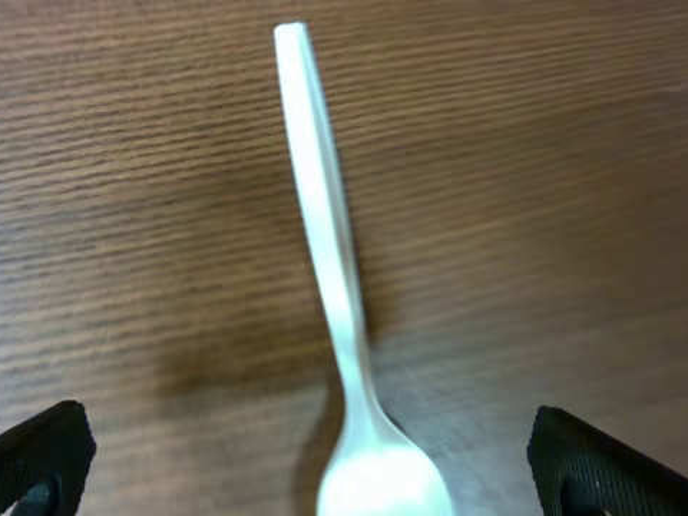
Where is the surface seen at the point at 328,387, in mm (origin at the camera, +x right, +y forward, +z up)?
(-4, 127, -35)

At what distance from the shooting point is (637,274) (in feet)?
0.498

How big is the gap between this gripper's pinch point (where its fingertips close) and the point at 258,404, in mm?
32

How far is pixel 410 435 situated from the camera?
0.440 ft

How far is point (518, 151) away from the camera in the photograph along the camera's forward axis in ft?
0.455

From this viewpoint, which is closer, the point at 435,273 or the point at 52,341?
the point at 52,341

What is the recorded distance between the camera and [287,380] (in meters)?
0.124

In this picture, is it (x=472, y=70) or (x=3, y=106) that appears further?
(x=472, y=70)

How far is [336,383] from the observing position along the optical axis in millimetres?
127

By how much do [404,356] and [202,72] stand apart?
0.304 feet

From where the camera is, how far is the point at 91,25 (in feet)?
0.350

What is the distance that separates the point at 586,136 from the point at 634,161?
0.73 inches

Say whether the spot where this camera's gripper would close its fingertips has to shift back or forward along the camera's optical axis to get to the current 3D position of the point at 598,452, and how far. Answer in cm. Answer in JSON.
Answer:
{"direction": "back", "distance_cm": 1.8}

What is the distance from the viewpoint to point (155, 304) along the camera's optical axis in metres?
0.114

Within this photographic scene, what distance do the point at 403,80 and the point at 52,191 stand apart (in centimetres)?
9.5

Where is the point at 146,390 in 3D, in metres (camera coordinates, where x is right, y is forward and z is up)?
(-0.050, 0.114, -0.034)

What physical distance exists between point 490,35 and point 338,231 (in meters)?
0.072

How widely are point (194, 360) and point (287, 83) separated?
0.075m

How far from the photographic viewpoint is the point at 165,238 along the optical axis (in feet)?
0.373

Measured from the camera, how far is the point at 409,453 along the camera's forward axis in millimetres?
124

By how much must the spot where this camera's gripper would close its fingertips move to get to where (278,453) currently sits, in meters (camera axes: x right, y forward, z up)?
(-0.010, 0.030, -0.018)

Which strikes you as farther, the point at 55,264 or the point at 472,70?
the point at 472,70

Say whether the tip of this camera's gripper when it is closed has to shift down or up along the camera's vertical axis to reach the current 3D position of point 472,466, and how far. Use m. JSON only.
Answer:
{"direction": "down", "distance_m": 0.027}

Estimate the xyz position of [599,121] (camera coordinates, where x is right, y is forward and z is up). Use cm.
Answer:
(7.7, 14.6, 4.1)

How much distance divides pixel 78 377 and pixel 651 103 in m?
0.183
